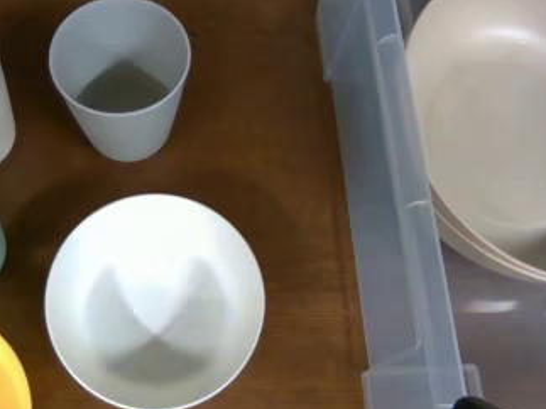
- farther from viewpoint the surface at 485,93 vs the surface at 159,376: The surface at 485,93.
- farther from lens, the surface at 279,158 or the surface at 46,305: The surface at 279,158.
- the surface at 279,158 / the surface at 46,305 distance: 19 centimetres.
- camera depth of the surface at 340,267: 37 centimetres.
